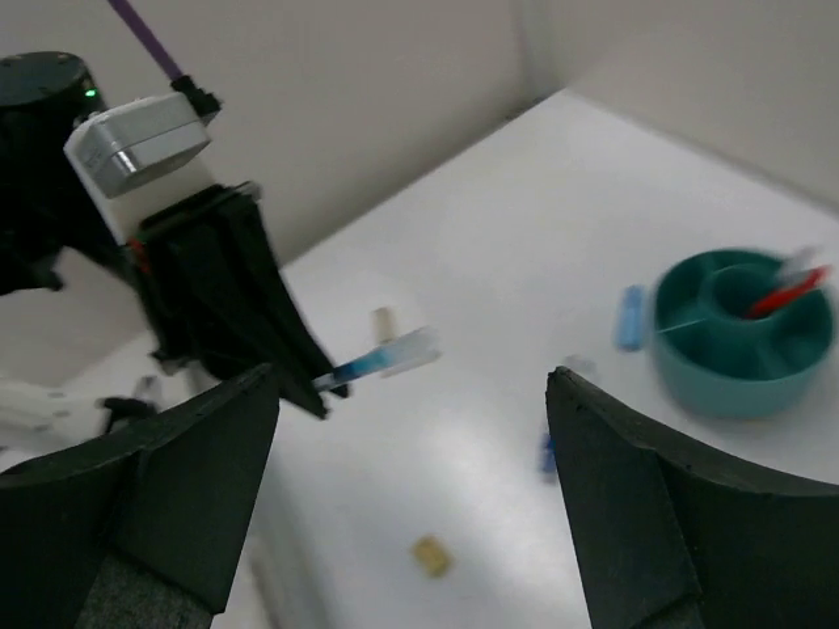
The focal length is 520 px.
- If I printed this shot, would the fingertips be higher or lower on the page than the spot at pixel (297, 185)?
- lower
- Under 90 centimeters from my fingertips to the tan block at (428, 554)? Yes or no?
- yes
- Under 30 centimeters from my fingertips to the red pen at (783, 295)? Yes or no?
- no
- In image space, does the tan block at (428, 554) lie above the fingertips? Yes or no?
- no
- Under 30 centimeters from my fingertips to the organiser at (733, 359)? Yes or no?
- no
